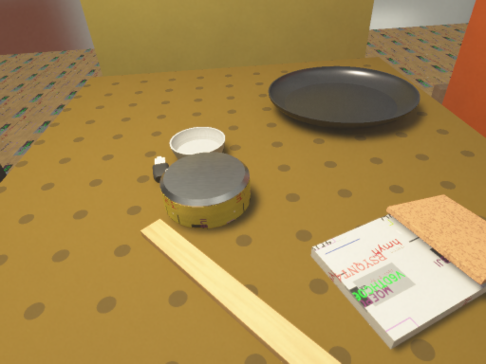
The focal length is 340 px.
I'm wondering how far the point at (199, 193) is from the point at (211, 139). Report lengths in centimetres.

15.0

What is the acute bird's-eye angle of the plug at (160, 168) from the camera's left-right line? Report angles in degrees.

75

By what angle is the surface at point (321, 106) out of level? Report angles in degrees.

0

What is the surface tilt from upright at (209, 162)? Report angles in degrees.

90

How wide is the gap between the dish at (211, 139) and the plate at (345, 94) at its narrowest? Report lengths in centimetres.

9.1

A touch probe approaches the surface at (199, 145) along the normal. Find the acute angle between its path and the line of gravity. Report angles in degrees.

0

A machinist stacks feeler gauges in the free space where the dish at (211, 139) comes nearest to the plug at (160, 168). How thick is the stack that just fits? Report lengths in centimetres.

1.1

